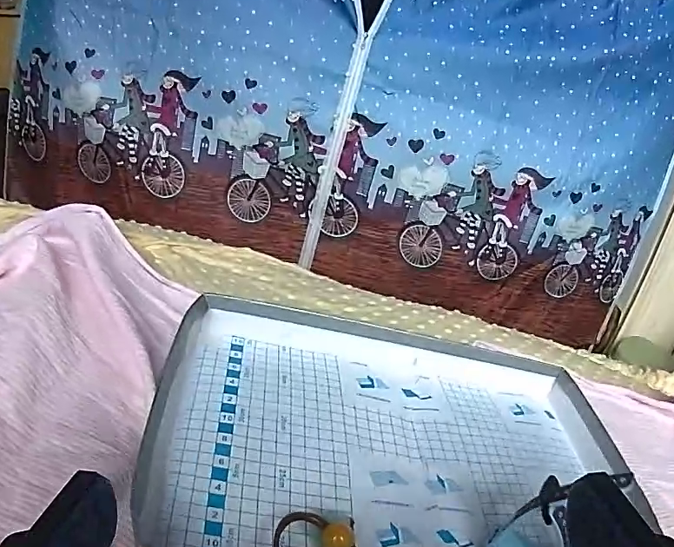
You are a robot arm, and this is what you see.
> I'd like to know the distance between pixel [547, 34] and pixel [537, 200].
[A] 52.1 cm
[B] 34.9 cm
[B] 34.9 cm
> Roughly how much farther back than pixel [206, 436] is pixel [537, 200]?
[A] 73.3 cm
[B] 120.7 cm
[A] 73.3 cm
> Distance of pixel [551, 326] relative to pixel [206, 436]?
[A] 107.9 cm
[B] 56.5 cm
[A] 107.9 cm
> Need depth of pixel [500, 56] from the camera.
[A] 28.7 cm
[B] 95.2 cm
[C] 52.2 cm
[B] 95.2 cm
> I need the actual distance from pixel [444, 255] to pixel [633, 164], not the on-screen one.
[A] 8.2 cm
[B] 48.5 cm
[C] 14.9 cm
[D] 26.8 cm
[B] 48.5 cm
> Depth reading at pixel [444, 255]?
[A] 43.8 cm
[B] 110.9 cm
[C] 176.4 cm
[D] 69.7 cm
[B] 110.9 cm
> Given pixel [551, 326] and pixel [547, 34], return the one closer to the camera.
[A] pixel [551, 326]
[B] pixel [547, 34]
[B] pixel [547, 34]
